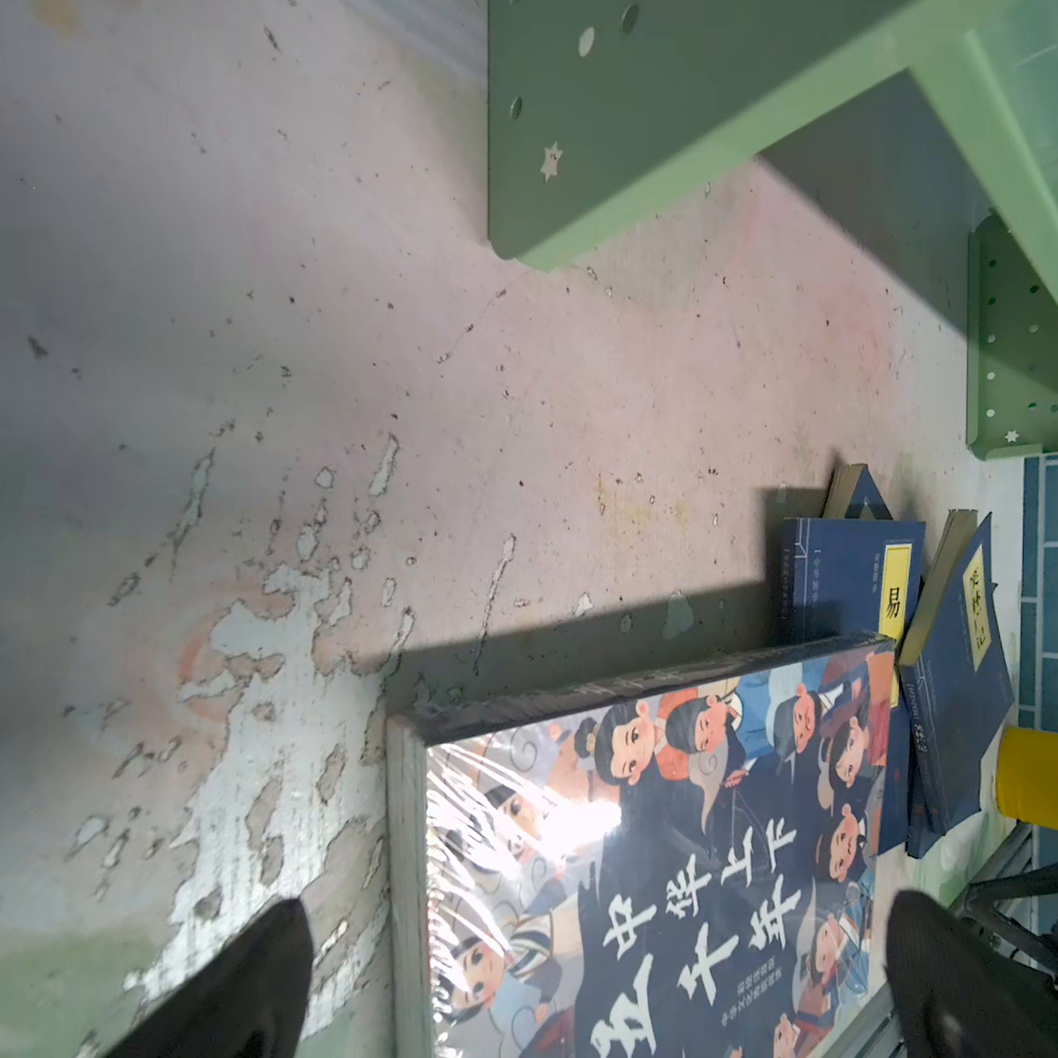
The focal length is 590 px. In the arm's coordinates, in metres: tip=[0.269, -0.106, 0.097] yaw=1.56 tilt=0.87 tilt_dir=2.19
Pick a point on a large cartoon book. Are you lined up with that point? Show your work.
Large cartoon book: at (633, 831)
Going straight down, the gripper lands at: (352, 784)
Offset right in the picture ≈ 0.077 m
Offset up in the picture ≈ -0.024 m
Picture right, in the arm's axes = (cos(yaw), sin(yaw)) = (cos(1.56), sin(1.56)) = (0.011, 1.000)
Picture up, in the arm's axes = (-sin(yaw), cos(yaw)) = (-1.000, 0.011)
Move = offset right × picture right + offset up × picture up = 0.077 × (0.011, 1.000) + (-0.024) × (-1.000, 0.011) = (0.025, 0.077) m
Goal = tip + move = (0.269, -0.106) + (0.025, 0.077) = (0.294, -0.029) m
Length of the move = √(0.025² + 0.077²) = 0.081 m
Lined up (within 0.02 m)? 0.081 ≥ 0.02, so no
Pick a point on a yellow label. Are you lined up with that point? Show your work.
Yellow label: at (974, 567)
Going straight down, the gripper lands at: (352, 784)
Offset right in the picture ≈ 0.393 m
Offset up in the picture ≈ 0.058 m
Picture right, in the arm's axes = (cos(yaw), sin(yaw)) = (cos(1.56), sin(1.56)) = (0.011, 1.000)
Picture up, in the arm's axes = (-sin(yaw), cos(yaw)) = (-1.000, 0.011)
Move = offset right × picture right + offset up × picture up = 0.393 × (0.011, 1.000) + 0.058 × (-1.000, 0.011) = (-0.054, 0.394) m
Goal = tip + move = (0.269, -0.106) + (-0.054, 0.394) = (0.215, 0.288) m
Length of the move = √((-0.054)² + 0.394²) = 0.398 m
Lined up (within 0.02 m)? 0.398 ≥ 0.02, so no
